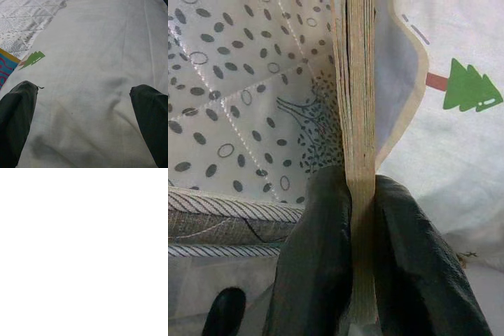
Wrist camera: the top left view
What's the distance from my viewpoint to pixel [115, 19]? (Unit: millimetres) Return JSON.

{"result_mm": 240}

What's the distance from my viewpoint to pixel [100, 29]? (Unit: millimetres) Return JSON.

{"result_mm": 224}

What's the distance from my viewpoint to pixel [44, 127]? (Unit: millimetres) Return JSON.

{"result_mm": 168}

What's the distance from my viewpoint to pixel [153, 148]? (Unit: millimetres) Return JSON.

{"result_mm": 80}

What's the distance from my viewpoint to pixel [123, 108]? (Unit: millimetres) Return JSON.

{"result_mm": 150}

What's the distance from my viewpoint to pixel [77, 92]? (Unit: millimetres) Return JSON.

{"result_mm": 165}

